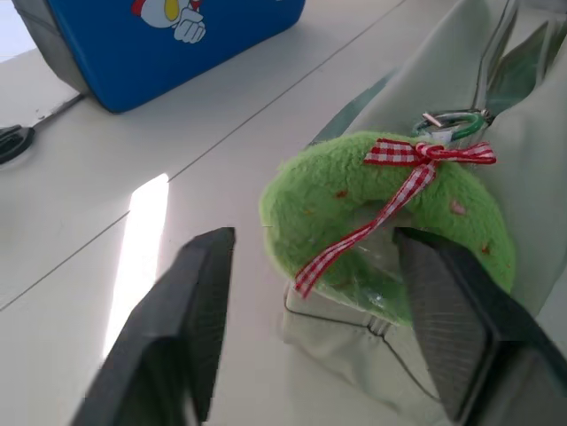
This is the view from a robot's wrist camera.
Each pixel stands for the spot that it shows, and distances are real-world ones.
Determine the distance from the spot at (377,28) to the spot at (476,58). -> 41.9cm
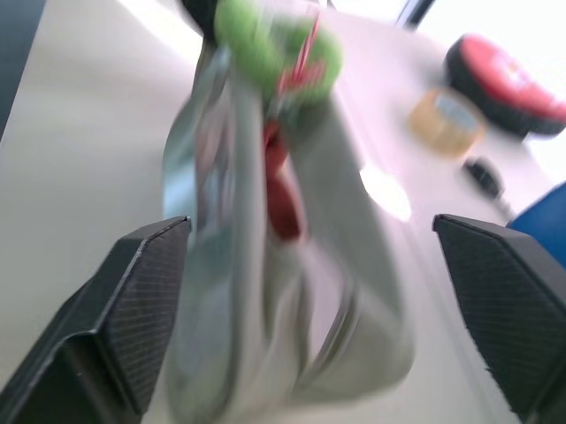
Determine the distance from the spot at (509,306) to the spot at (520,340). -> 0.6cm
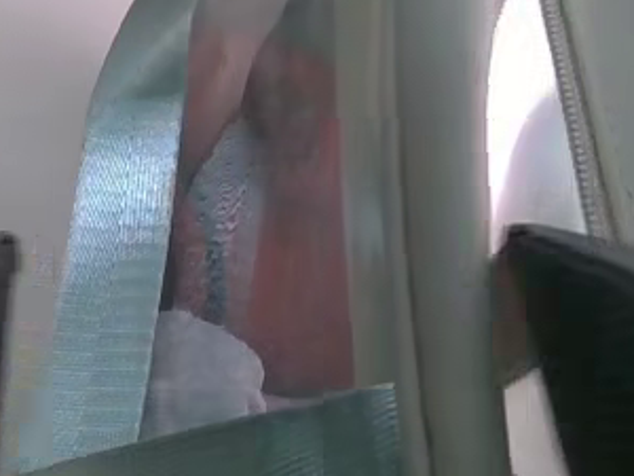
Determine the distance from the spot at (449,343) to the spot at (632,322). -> 1.9cm
